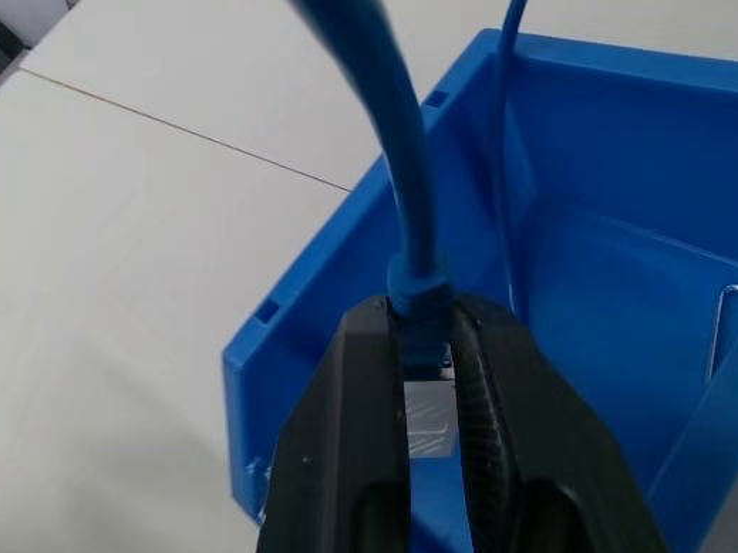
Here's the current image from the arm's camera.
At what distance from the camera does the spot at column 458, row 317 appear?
Depth: 8.5 centimetres.
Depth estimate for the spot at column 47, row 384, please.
Maybe 33.8 centimetres.
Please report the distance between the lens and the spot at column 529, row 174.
Its depth is about 22.7 centimetres.
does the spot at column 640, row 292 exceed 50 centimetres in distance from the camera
nope
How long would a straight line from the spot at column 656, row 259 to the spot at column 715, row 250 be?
~2.0 centimetres
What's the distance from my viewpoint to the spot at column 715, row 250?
It's 20.4 centimetres away.
